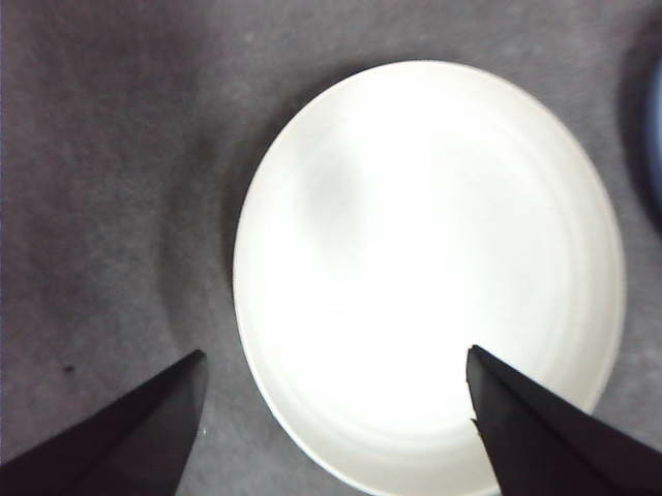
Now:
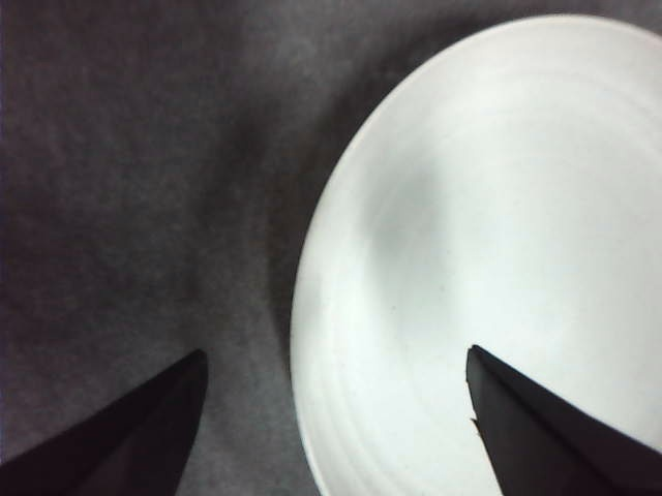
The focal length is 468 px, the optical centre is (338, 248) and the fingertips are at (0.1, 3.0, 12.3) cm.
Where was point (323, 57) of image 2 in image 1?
[256, 94]
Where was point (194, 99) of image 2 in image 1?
[165, 124]
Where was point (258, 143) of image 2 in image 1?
[211, 152]
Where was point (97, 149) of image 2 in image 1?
[98, 158]
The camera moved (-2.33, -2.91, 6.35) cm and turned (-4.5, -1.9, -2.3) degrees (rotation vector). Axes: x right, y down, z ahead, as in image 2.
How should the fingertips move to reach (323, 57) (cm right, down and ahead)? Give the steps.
In image 1: (256, 94)
Lens distortion: small
Corrected for the turn = (256, 94) rotated by (4.5, 1.9, 2.3) degrees = (277, 50)
Parallax in x = 277 - 323 = -46 px
Pixels from centre = 277 - 338 = -61 px
Depth = (focal length * move right - pixels from centre * move ahead) / parallax = (468 * (-2.33) - (-61) * 6.35) / (-46) = (-1090.44 - (-387.35)) / (-46) = -703.09 / (-46) = 15.3 cm
Right of the camera = (x - centre x) * depth / focal length = (323 - 338) * 15.3 / 468 = -0.5 cm
Down from the camera = (y - centre y) * depth / focal length = (57 - 248) * 15.3 / 468 = -6.2 cm
Offset = (right, down, depth) - fingertips = (-0.5, -6.2, 15.3) - (0.1, 3.0, 12.3) = (-0.6, -9.2, 3.0) cm
Between the fingers? no
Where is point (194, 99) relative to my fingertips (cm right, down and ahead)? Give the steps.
In image 1: (165, 124)
Lens distortion: small
Corrected for the turn = (165, 124) rotated by (4.5, 1.9, 2.3) degrees = (184, 79)
Parallax in y = 79 - 99 = -20 px
Pixels from centre = 79 - 248 = -169 px
Depth = (focal length * move down - pixels from centre * move ahead) / parallax = (468 * (-2.91) - (-169) * 6.35) / (-20) = (-1361.88 - (-1073.15)) / (-20) = -288.73 / (-20) = 14.4 cm
Right of the camera = (x - centre x) * depth / focal length = (194 - 338) * 14.4 / 468 = -4.4 cm
Down from the camera = (y - centre y) * depth / focal length = (99 - 248) * 14.4 / 468 = -4.6 cm
Offset = (right, down, depth) - fingertips = (-4.4, -4.6, 14.4) - (0.1, 3.0, 12.3) = (-4.5, -7.6, 2.1) cm
Between the fingers? no
